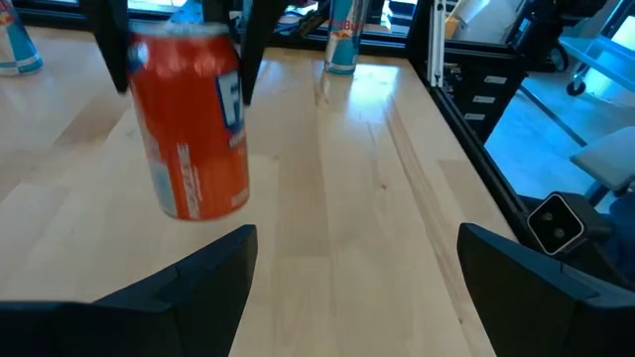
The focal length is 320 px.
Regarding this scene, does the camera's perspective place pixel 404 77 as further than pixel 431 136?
Yes

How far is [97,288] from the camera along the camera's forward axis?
23.1 centimetres

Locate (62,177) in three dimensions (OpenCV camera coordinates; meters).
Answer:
(-0.245, -0.005, 0.302)

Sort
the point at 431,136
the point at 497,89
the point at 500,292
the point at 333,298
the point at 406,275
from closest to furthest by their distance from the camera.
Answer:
the point at 500,292 → the point at 333,298 → the point at 406,275 → the point at 431,136 → the point at 497,89

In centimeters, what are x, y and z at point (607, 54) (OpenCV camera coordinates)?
(205.5, -91.7, 227.7)

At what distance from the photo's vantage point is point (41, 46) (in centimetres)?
47.8

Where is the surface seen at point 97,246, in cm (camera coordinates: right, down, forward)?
(-17.8, 5.1, 25.4)

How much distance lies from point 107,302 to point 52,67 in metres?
0.536

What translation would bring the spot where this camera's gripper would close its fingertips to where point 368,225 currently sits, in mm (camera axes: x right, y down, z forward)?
(35, 22, 194)

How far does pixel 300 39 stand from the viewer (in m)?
0.573

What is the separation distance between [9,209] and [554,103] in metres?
3.121

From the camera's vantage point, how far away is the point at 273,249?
0.272 meters

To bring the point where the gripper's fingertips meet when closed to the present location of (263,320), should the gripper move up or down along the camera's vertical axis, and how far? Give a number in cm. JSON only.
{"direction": "down", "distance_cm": 8.0}

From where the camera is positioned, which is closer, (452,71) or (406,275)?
(406,275)

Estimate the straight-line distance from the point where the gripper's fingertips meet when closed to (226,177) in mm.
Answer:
110

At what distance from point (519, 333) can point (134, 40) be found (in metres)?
0.193

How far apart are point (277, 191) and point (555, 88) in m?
3.230

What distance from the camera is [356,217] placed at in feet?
1.014

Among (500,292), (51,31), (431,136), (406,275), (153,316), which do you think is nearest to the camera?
(153,316)

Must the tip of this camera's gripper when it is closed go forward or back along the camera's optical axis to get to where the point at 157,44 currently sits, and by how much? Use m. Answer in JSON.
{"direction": "forward", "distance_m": 0.042}

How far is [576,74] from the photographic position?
8.656 ft

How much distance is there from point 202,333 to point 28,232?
0.280 meters

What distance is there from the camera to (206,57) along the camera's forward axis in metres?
0.157

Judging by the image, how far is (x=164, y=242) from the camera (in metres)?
0.264

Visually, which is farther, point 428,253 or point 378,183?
point 378,183

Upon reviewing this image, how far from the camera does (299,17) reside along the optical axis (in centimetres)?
61.6

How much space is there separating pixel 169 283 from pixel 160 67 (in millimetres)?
124
